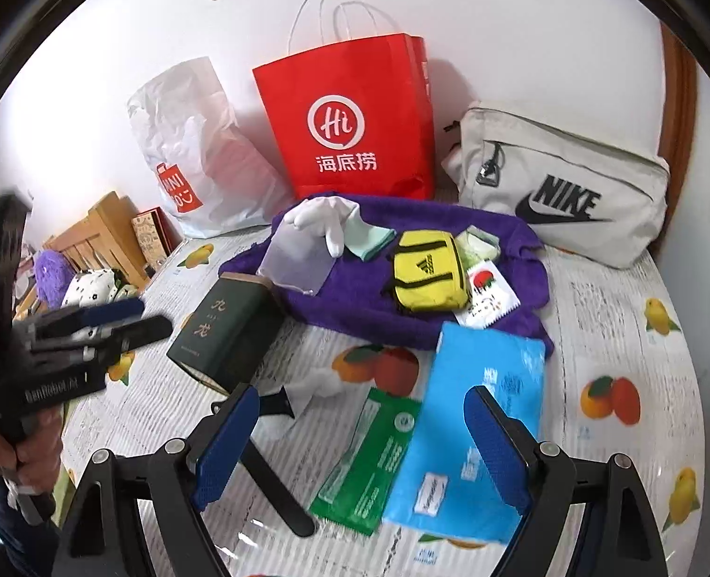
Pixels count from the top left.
Measure the spot at [279, 550] to the spot at [174, 426], straight line. (Unit: cm) Roughly is fine. Write numbers in words.

eighteen centimetres

Could you tell me how far apart the spot at [244, 459] and the spot at [359, 522] really are, in cm? Roughly is fine. Write numbers in words.

twelve centimetres

Does the spot at [244, 459] fall at a range of less than 40 centimetres from the camera?

yep

Is the spot at [174, 426] or the spot at [279, 550] the nearer one?

the spot at [279, 550]

Ranking the spot at [426, 133] and the spot at [359, 522] by distance from the camera, which comes out farther?

the spot at [426, 133]

Depth to the spot at [415, 146], please. (Unit: cm) Roughly is fine. Write numbers in words.

thirty-five centimetres

Where along the depth axis is the spot at [348, 99], counting from the camera, in cm? Roughly is fine. Write numbers in words.

thirty-three centimetres

